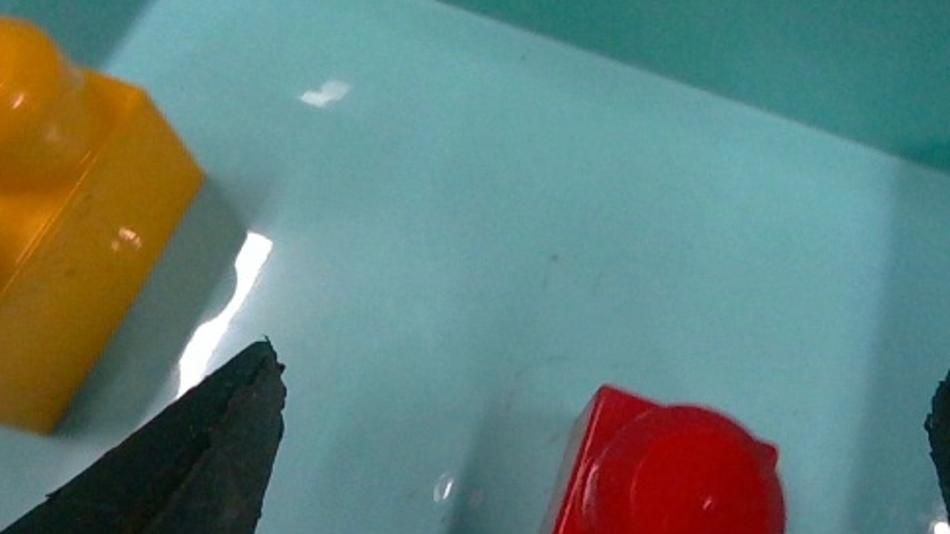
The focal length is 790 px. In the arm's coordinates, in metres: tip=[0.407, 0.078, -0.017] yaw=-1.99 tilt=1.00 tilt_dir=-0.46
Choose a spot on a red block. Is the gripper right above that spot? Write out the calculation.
Red block: at (668, 509)
Spot straight below the gripper: (560, 454)
Offset right in the image: about 0.010 m
Offset up in the image: about -0.015 m
Image right, in the arm's axes = (cos(yaw), sin(yaw)) = (cos(-1.99), sin(-1.99)) = (-0.407, -0.913)
Image up, in the arm's axes = (-sin(yaw), cos(yaw)) = (0.913, -0.407)
Move = offset right * image right + offset up * image up = 0.010 * (-0.407, -0.913) + (-0.015) * (0.913, -0.407) = (-0.018, -0.003) m
Goal = tip + move = (0.407, 0.078) + (-0.018, -0.003) = (0.389, 0.075) m
Length of the move = sqrt((-0.018)^2 + (-0.003)^2) = 0.018 m
Lined up (within 0.02 m)? 0.018 < 0.02, so yes
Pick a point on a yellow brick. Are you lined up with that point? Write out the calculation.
Yellow brick: at (16, 226)
Spot straight below the gripper: (560, 454)
Offset right in the image: about -0.095 m
Offset up in the image: about 0.028 m
Image right, in the arm's axes = (cos(yaw), sin(yaw)) = (cos(-1.99), sin(-1.99)) = (-0.407, -0.913)
Image up, in the arm's axes = (-sin(yaw), cos(yaw)) = (0.913, -0.407)
Move = offset right * image right + offset up * image up = -0.095 * (-0.407, -0.913) + 0.028 * (0.913, -0.407) = (0.064, 0.075) m
Goal = tip + move = (0.407, 0.078) + (0.064, 0.075) = (0.471, 0.153) m
Length of the move = sqrt(0.064^2 + 0.075^2) = 0.099 m
Lined up (within 0.02 m)? 0.099 >= 0.02, so no
